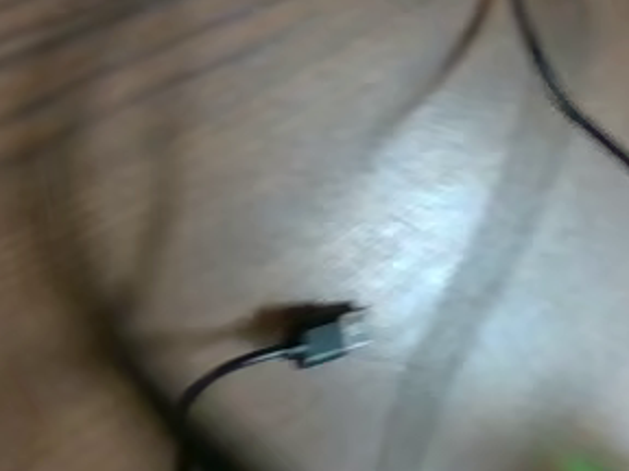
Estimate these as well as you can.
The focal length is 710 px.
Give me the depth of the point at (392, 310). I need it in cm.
23.9 cm.

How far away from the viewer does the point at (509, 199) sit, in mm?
Approximately 257 mm.

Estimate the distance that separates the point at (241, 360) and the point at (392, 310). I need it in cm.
I get 5.6 cm.

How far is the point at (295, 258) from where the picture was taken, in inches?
Its depth is about 8.4 in.

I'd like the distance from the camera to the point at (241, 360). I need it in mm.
Maybe 213 mm.

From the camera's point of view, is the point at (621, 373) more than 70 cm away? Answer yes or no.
no

